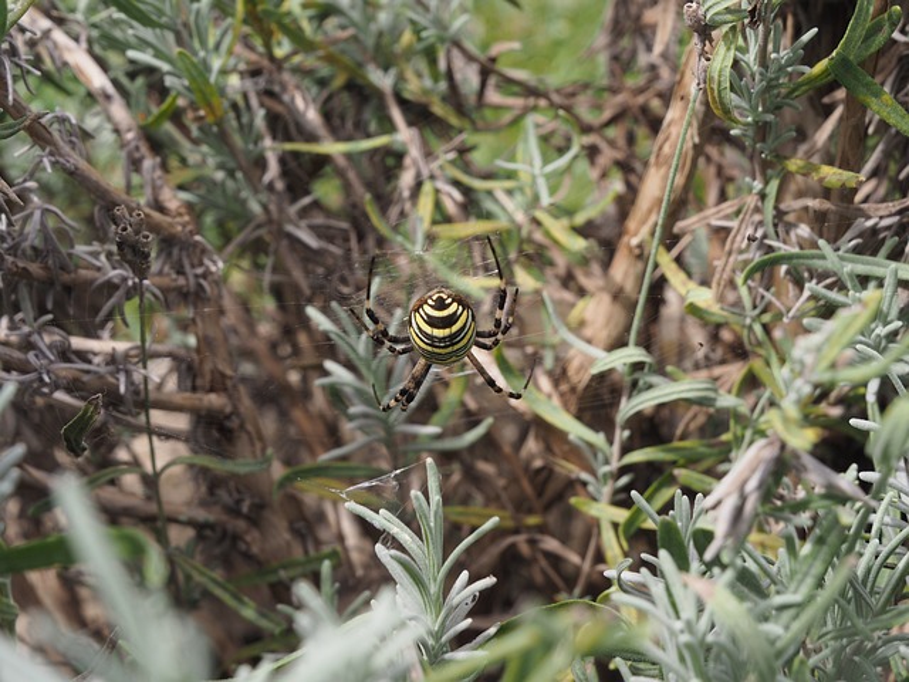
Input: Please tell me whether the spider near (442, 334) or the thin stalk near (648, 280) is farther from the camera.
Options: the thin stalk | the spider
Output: the spider
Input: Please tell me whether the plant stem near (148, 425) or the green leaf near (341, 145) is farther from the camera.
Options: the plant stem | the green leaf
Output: the green leaf
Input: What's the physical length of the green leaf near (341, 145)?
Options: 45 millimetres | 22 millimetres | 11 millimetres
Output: 22 millimetres
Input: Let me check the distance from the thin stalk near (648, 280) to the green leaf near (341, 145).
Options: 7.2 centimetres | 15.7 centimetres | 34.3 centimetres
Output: 7.2 centimetres
